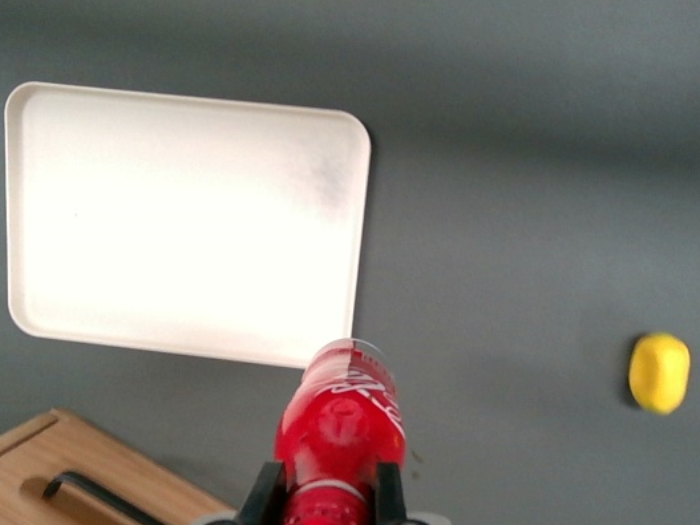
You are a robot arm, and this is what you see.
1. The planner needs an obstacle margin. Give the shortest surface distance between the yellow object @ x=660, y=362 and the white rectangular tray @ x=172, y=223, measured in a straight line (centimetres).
29.8
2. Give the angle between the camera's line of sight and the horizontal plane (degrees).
85
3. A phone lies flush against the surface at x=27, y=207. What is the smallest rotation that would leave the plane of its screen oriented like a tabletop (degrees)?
3
